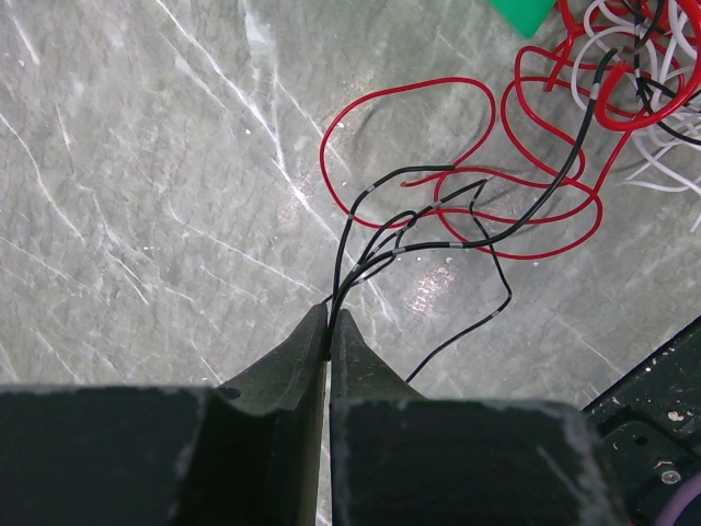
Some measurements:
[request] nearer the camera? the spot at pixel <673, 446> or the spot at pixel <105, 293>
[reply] The spot at pixel <673, 446> is nearer.
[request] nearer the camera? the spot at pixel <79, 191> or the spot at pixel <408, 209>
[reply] The spot at pixel <408, 209> is nearer.
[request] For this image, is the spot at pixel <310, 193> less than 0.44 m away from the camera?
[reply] yes
